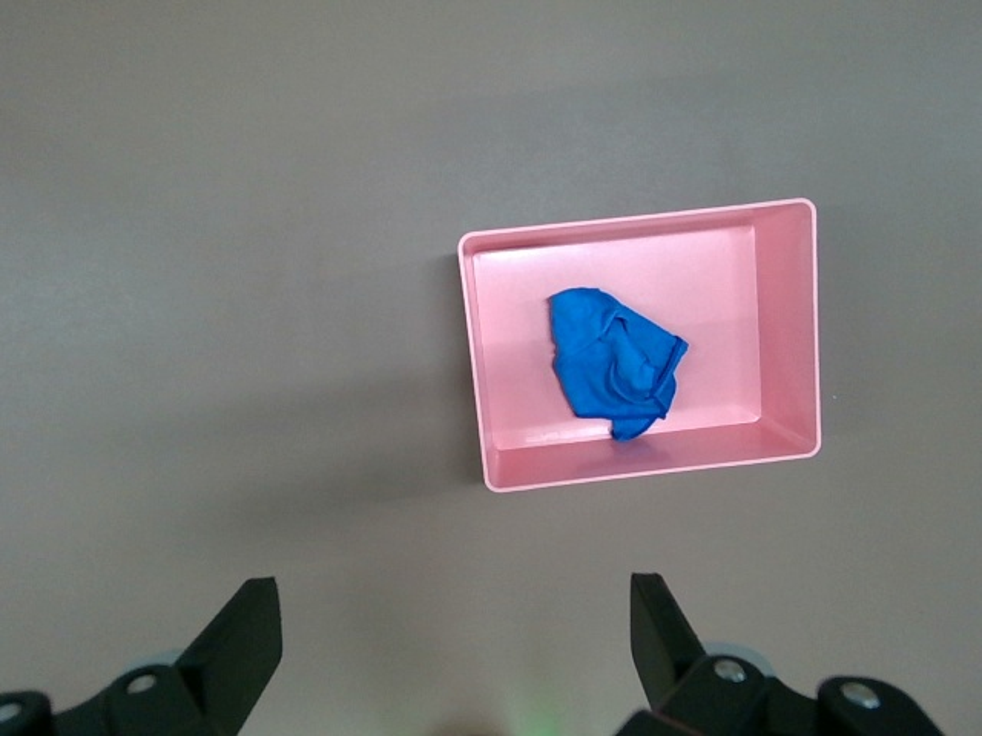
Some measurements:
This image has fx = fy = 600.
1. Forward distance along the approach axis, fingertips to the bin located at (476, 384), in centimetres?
39.9
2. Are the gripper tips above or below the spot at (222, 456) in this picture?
below
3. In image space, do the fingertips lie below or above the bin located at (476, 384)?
below
